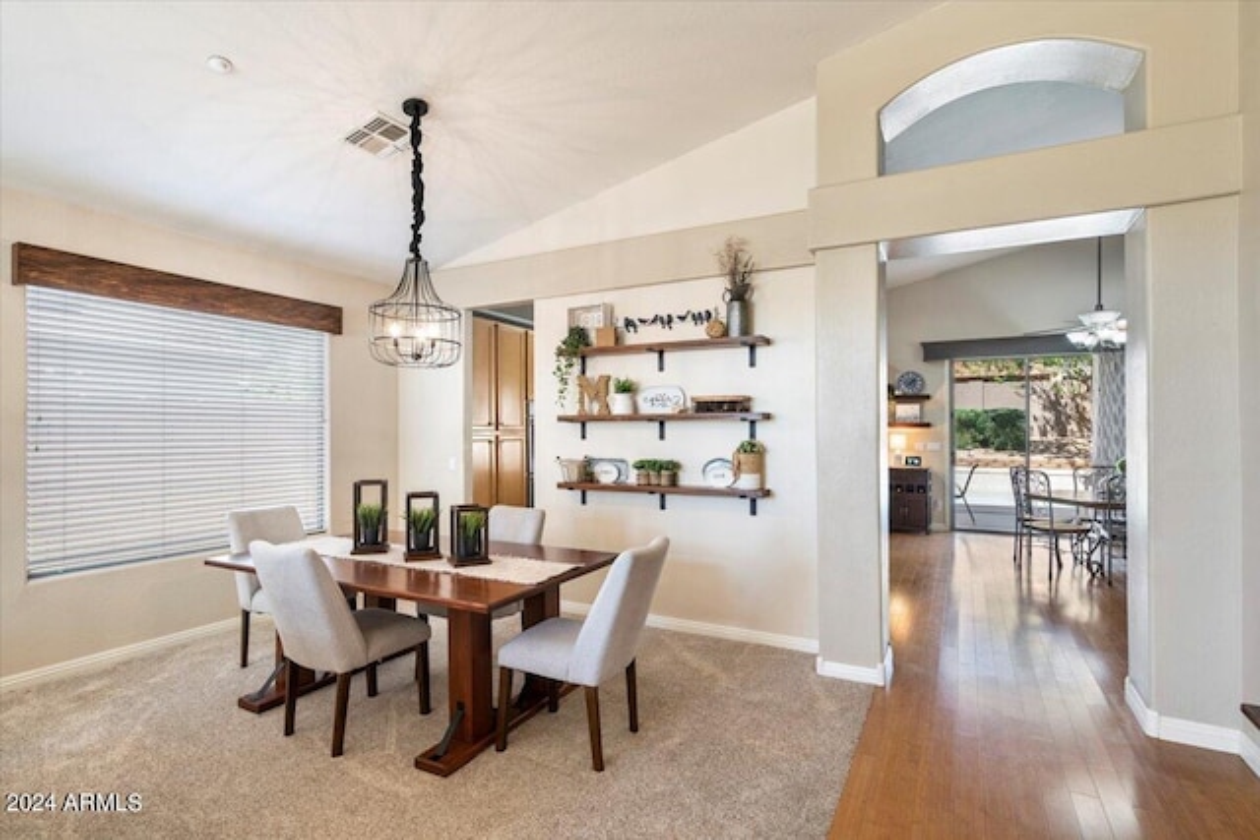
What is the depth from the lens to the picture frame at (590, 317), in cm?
452.3
